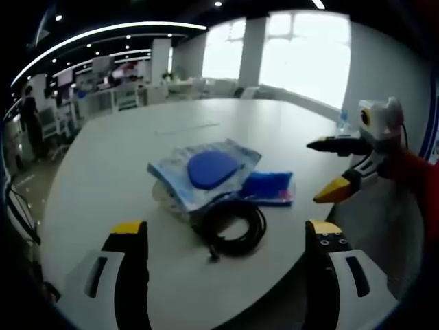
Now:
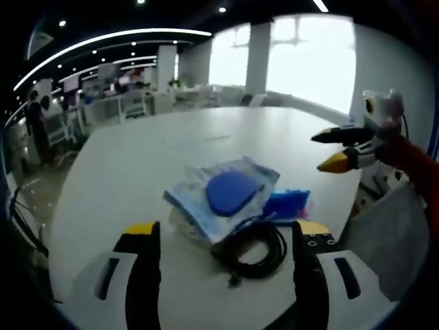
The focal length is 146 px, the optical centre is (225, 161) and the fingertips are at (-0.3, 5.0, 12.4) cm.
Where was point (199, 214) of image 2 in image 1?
[178, 185]
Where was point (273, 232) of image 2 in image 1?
[254, 210]
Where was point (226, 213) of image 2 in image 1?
[205, 186]
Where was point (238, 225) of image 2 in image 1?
[215, 197]
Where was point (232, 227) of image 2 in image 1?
[210, 198]
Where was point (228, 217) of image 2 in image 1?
[207, 190]
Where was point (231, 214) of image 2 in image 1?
[210, 188]
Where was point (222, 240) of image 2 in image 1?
[199, 210]
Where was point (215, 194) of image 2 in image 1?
[196, 170]
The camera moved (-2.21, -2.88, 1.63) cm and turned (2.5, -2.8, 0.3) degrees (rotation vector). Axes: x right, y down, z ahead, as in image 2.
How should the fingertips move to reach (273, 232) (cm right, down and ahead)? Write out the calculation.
Match in image 1: (254, 210)
Lens distortion: too large to triangulate
Estimated depth ≈ 24.3 cm
Right of the camera ≈ 9.1 cm
Down from the camera ≈ 13.3 cm
Offset = (right, down, depth) - fingertips = (9.1, 13.3, 24.3) - (-0.3, 5.0, 12.4) = (9.4, 8.3, 11.9) cm
Between the fingers? no
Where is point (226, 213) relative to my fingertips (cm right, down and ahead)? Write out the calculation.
Match in image 1: (205, 186)
Lens distortion: too large to triangulate
Estimated depth ≈ 21.2 cm
Right of the camera ≈ 0.2 cm
Down from the camera ≈ 7.8 cm
Offset = (right, down, depth) - fingertips = (0.2, 7.8, 21.2) - (-0.3, 5.0, 12.4) = (0.5, 2.8, 8.8) cm
Between the fingers? no
